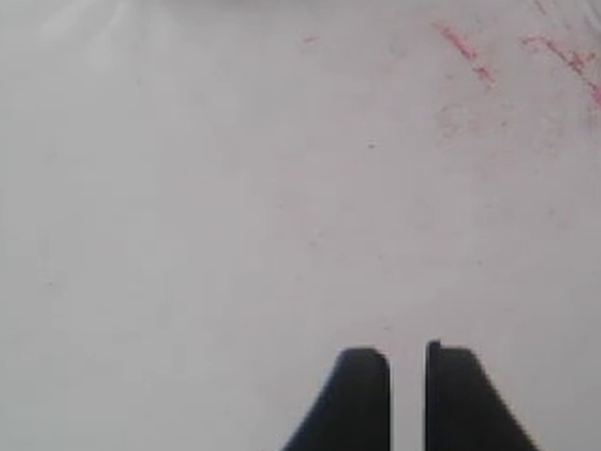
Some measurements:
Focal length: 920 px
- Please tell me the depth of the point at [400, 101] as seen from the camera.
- 42.1 centimeters.
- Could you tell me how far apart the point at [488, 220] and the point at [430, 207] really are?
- 2.5 centimeters.
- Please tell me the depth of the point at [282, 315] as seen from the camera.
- 35.9 centimeters.
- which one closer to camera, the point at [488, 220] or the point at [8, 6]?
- The point at [488, 220].
